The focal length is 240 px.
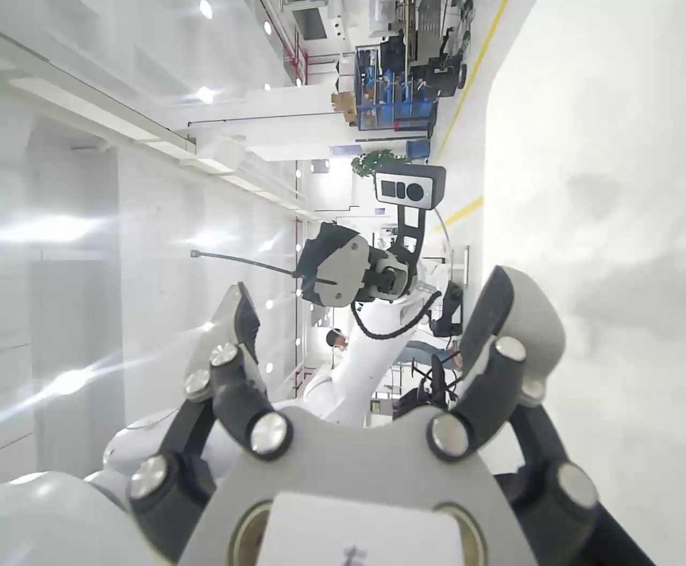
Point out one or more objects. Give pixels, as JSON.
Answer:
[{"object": "zip tie", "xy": [241, 261]}]

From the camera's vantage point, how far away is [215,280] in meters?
5.257

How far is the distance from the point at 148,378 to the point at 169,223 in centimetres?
276.7

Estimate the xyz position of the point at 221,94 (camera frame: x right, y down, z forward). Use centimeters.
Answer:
(-301.6, -361.5, 507.1)

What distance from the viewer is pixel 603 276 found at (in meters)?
0.220

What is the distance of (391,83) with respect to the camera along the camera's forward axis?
167.50 inches

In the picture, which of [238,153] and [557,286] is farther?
[238,153]

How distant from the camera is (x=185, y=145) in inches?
181.34

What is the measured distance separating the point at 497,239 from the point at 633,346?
11.17 inches

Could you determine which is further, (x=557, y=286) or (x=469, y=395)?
(x=557, y=286)

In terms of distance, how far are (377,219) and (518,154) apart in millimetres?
6871

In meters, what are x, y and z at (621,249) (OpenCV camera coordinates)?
(0.221, -0.013, 0.205)

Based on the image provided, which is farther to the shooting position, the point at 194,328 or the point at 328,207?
the point at 328,207

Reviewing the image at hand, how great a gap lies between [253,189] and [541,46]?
22.093ft

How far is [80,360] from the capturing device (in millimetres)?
3378

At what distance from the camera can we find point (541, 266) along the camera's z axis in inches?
12.28

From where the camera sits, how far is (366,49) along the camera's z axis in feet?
14.239

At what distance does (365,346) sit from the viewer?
1.430 ft
